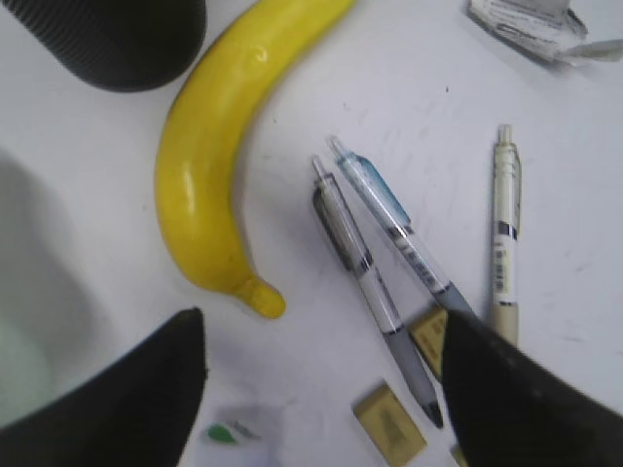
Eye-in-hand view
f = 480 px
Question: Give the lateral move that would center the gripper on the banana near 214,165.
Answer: left by 1.8 inches

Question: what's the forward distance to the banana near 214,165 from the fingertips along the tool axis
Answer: 4.1 inches

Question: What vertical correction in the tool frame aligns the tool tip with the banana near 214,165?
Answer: up by 0.8 inches

